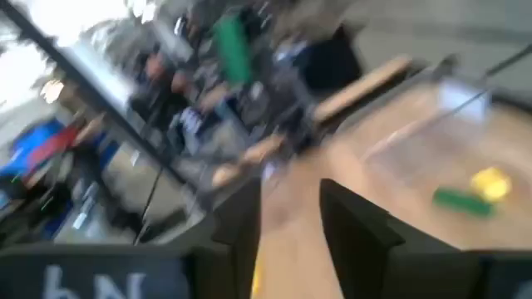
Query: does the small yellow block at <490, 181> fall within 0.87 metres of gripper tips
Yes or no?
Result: yes
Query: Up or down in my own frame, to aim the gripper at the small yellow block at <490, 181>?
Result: down
